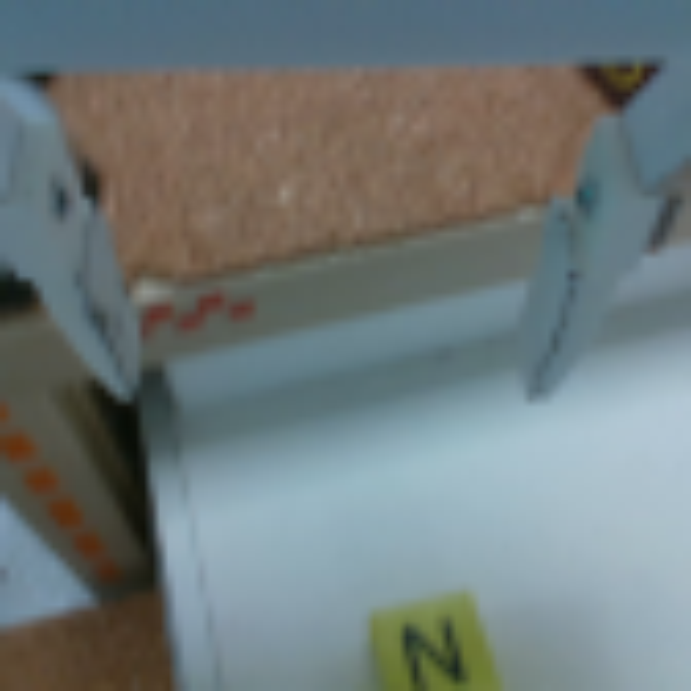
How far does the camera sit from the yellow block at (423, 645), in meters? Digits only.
0.27
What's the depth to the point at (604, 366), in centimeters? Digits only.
36
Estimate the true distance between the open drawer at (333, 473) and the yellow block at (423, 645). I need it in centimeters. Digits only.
8
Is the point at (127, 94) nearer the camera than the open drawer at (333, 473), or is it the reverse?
point at (127, 94)
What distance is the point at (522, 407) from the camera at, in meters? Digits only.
0.35
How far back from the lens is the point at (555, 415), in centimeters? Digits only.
35
